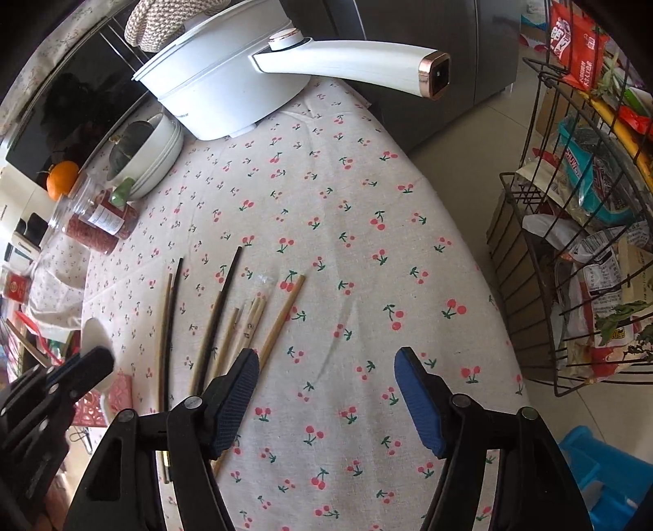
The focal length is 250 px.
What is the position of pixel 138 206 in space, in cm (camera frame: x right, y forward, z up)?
(-33.2, 33.1, 14.2)

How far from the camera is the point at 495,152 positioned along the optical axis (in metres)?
0.500

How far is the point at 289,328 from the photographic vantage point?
18.7cm

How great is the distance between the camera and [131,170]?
0.867 ft

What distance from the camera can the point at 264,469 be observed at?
0.504 ft

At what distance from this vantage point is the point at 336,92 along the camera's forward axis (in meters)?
0.269

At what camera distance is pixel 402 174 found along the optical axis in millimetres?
201

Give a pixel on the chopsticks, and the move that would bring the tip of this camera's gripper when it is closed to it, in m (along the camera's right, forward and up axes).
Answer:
[249, 328], offset (-0.064, 0.064, 0.004)

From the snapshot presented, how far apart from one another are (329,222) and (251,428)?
179 millimetres

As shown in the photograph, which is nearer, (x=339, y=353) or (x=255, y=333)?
(x=339, y=353)

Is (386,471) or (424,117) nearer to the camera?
(386,471)

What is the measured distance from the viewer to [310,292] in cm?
19.1

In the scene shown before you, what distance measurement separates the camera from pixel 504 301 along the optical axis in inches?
14.21

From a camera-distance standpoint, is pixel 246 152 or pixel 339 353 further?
pixel 246 152

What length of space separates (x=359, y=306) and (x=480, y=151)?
63.6cm

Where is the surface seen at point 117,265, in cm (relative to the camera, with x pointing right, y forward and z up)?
(-34.3, 30.2, 3.6)

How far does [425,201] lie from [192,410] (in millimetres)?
204

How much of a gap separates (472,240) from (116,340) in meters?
0.656
